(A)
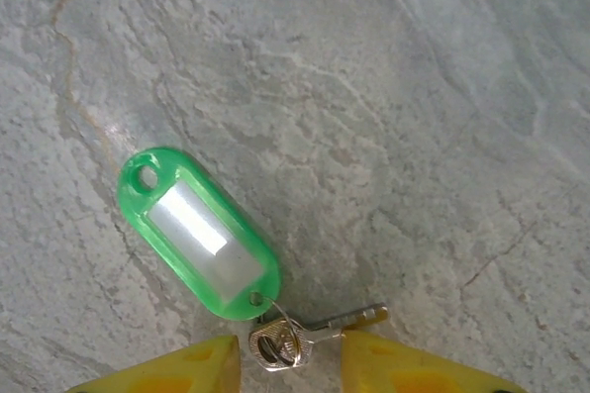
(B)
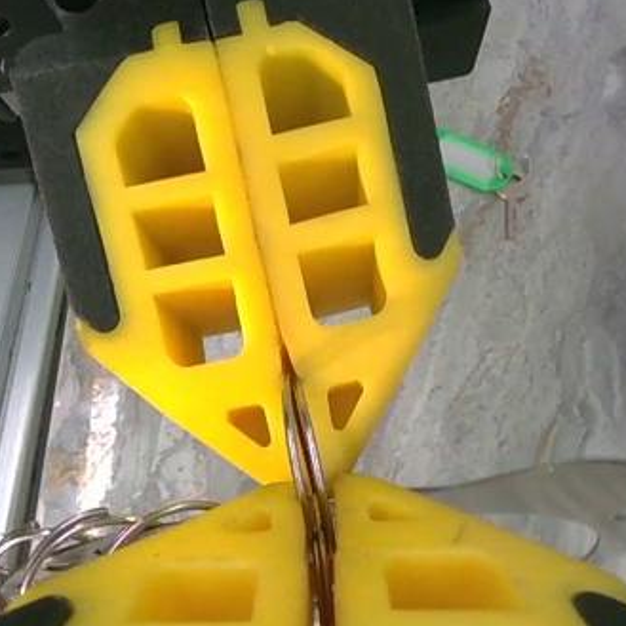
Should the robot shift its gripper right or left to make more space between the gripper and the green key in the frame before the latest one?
right
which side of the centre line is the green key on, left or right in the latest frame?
right
